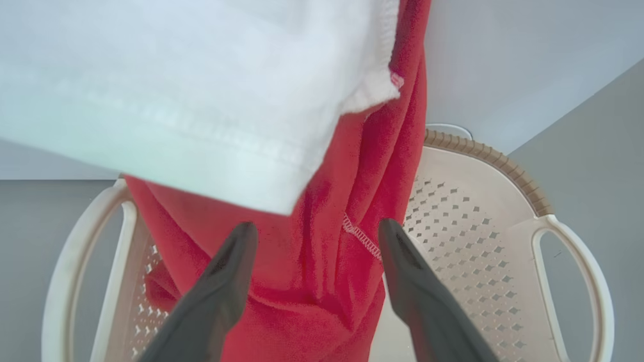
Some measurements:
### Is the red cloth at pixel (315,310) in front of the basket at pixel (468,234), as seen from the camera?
Yes

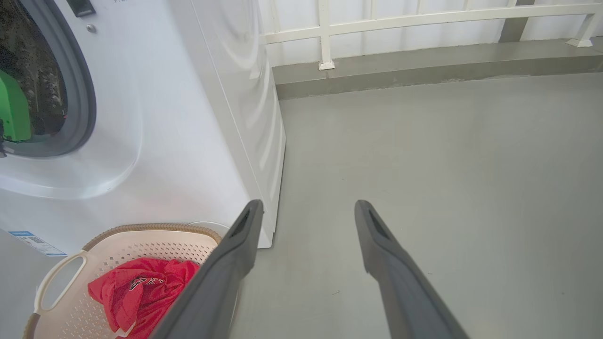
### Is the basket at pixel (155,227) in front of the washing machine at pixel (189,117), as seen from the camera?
No

